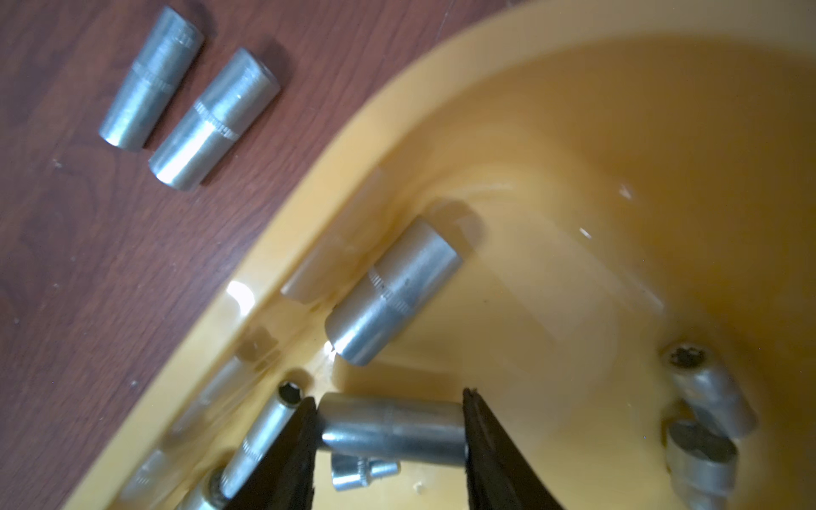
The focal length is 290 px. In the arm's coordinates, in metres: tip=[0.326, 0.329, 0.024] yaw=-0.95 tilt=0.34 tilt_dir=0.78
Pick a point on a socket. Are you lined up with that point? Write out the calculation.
Socket: pixel (393, 430)
Where the gripper would land: (399, 415)
Error right in the picture ≈ -0.001 m
Error up in the picture ≈ 0.002 m
Picture right, in the arm's axes = (cos(yaw), sin(yaw)) = (cos(-0.95), sin(-0.95)) = (0.582, -0.813)
Picture up, in the arm's axes = (-sin(yaw), cos(yaw)) = (0.813, 0.582)
Move = error right × picture right + error up × picture up = -0.001 × (0.582, -0.813) + 0.002 × (0.813, 0.582) = (0.001, 0.002) m
Target = tip + move = (0.326, 0.329) + (0.001, 0.002) = (0.327, 0.331) m
Distance to move = √(0.001² + 0.002²) = 0.002 m
Lined up (within 0.02 m)? 0.002 < 0.02, so yes
